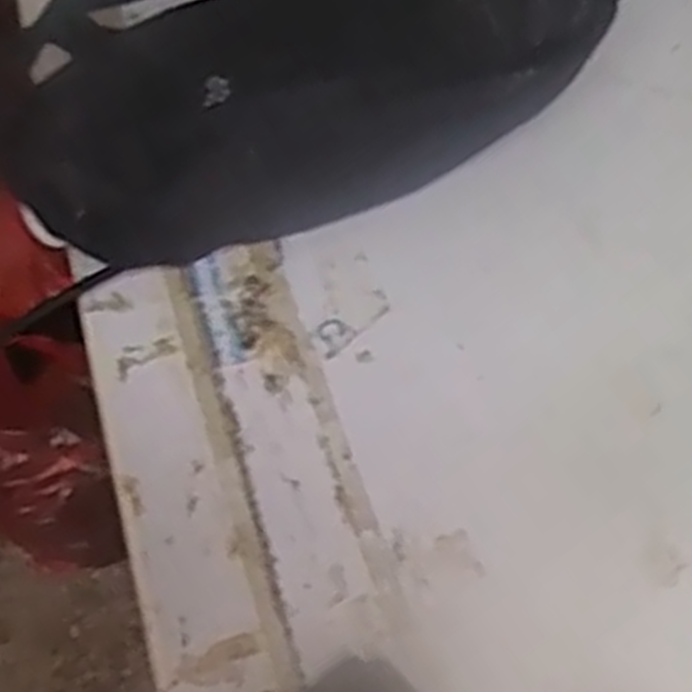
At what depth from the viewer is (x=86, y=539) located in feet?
4.221

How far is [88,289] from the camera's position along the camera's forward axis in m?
0.527

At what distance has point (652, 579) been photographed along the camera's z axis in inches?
16.72

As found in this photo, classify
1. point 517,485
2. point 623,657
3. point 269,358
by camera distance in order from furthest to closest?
point 269,358 → point 517,485 → point 623,657

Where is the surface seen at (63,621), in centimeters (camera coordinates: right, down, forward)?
(-31.6, 31.4, 128.3)

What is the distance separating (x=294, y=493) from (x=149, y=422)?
75 millimetres

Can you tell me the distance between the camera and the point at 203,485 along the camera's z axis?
1.540ft

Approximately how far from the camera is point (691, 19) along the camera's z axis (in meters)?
0.581

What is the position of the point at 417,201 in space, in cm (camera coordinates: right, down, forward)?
(3.6, -7.0, 53.0)

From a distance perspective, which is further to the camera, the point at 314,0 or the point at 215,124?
the point at 314,0

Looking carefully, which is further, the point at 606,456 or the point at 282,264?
the point at 282,264

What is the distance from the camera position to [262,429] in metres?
0.479

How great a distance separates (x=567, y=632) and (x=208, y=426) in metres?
0.177

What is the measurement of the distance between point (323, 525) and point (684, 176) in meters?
0.254

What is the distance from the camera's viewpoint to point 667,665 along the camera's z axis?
0.406 meters

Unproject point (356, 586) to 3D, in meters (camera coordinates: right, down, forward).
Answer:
(0.005, 0.097, 0.439)

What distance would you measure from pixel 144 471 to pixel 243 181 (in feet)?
0.456

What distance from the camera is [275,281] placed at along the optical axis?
20.54 inches

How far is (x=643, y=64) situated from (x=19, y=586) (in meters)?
1.002

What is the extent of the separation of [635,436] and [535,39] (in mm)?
198

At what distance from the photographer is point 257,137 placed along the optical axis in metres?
0.499

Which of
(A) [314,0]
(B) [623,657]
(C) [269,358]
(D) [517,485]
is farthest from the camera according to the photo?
(A) [314,0]

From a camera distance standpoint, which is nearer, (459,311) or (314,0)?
(459,311)
